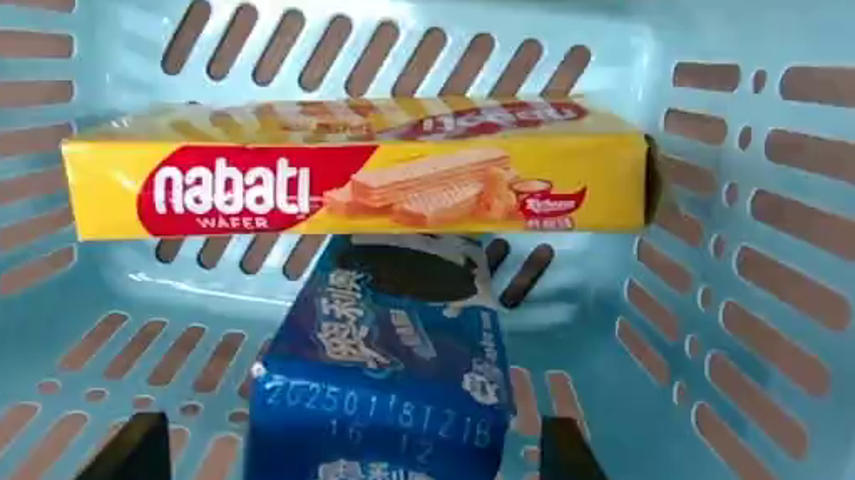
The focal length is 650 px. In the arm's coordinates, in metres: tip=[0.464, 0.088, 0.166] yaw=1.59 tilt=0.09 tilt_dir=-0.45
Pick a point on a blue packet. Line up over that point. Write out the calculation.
Blue packet: pixel (377, 452)
Spot straight below the gripper: (358, 426)
Offset right in the picture ≈ 0.006 m
Offset up in the picture ≈ -0.002 m
Picture right, in the arm's axes = (cos(yaw), sin(yaw)) = (cos(1.59), sin(1.59)) = (-0.019, 1.000)
Picture up, in the arm's axes = (-sin(yaw), cos(yaw)) = (-1.000, -0.019)
Move = offset right · picture right + offset up · picture up = 0.006 · (-0.019, 1.000) + (-0.002) · (-1.000, -0.019) = (0.002, 0.006) m
Target = tip + move = (0.464, 0.088) + (0.002, 0.006) = (0.466, 0.094) m
Length of the move = √(0.002² + 0.006²) = 0.006 m
Lined up to begin with (within 0.02 m)? 0.006 < 0.02, so yes
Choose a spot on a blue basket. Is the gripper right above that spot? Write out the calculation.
Blue basket: pixel (758, 223)
Spot straight below the gripper: (358, 426)
Offset right in the picture ≈ 0.122 m
Offset up in the picture ≈ 0.037 m
Picture right, in the arm's axes = (cos(yaw), sin(yaw)) = (cos(1.59), sin(1.59)) = (-0.019, 1.000)
Picture up, in the arm's axes = (-sin(yaw), cos(yaw)) = (-1.000, -0.019)
Move = offset right · picture right + offset up · picture up = 0.122 · (-0.019, 1.000) + 0.037 · (-1.000, -0.019) = (-0.039, 0.121) m
Target = tip + move = (0.464, 0.088) + (-0.039, 0.121) = (0.425, 0.209) m
Length of the move = √((-0.039)² + 0.121²) = 0.127 m
Lined up (within 0.02 m)? 0.127 ≥ 0.02, so no
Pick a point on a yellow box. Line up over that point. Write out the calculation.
Yellow box: pixel (357, 188)
Spot straight below the gripper: (358, 426)
Offset right in the picture ≈ -0.006 m
Offset up in the picture ≈ 0.047 m
Picture right, in the arm's axes = (cos(yaw), sin(yaw)) = (cos(1.59), sin(1.59)) = (-0.019, 1.000)
Picture up, in the arm's axes = (-sin(yaw), cos(yaw)) = (-1.000, -0.019)
Move = offset right · picture right + offset up · picture up = -0.006 · (-0.019, 1.000) + 0.047 · (-1.000, -0.019) = (-0.047, -0.007) m
Target = tip + move = (0.464, 0.088) + (-0.047, -0.007) = (0.417, 0.081) m
Length of the move = √((-0.047)² + (-0.007)²) = 0.048 m
Lined up to begin with (within 0.02 m)? 0.048 ≥ 0.02, so no
